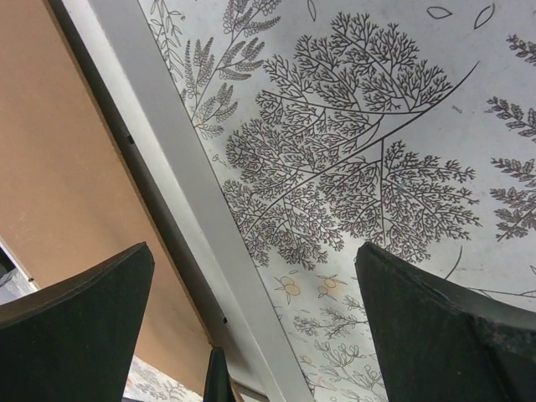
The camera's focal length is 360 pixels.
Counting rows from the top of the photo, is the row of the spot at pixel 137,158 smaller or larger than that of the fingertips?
smaller
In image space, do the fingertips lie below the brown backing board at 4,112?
yes
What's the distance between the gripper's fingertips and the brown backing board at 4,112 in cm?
22.9 cm
